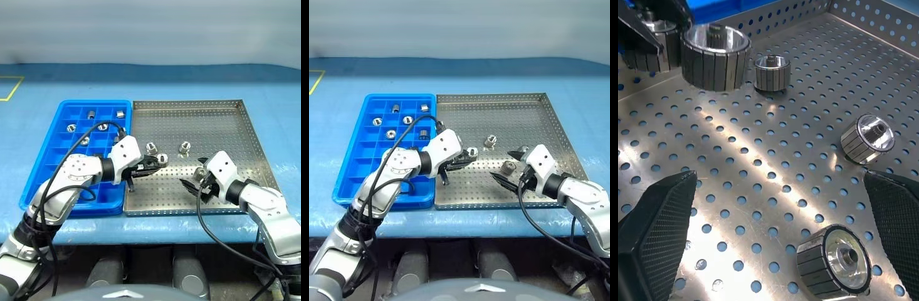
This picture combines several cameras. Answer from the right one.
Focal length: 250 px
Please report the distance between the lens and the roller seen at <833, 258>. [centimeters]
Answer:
About 14.6 centimeters.
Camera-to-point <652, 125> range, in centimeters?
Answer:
About 21.5 centimeters.
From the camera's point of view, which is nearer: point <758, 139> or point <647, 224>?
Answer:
Point <647, 224>.
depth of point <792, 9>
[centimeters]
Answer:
About 33.6 centimeters.
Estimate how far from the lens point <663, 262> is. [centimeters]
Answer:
About 6.7 centimeters.
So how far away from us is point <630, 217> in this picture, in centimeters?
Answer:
About 6.3 centimeters.
